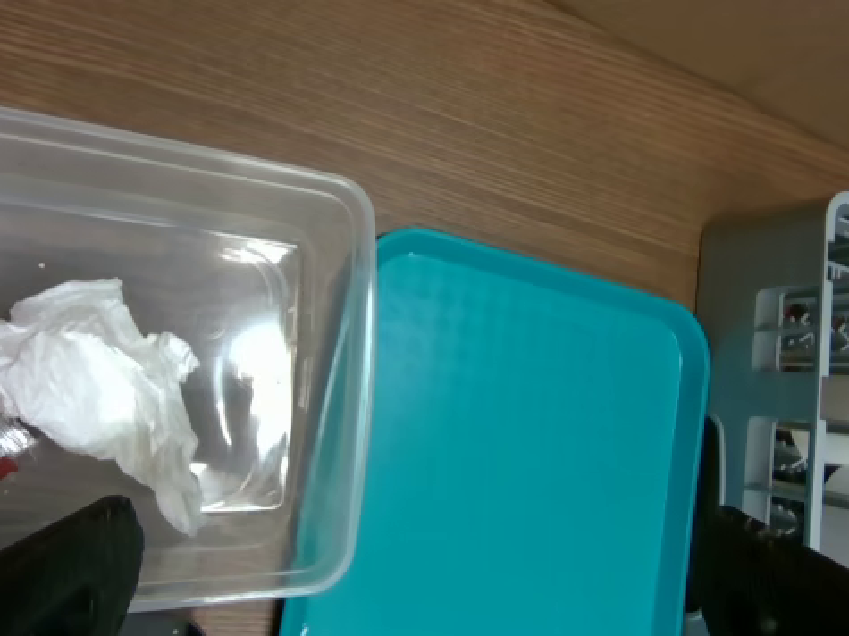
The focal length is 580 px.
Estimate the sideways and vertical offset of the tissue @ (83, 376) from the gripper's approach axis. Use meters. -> 0.153 left, 0.064 down
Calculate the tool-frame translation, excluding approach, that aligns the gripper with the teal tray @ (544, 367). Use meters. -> 0.089 right, 0.141 down
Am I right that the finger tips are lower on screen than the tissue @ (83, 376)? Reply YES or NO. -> YES.
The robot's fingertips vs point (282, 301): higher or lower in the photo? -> Lower.
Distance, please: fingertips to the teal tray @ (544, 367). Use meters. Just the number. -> 0.337
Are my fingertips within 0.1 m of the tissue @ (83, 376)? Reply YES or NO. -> NO.
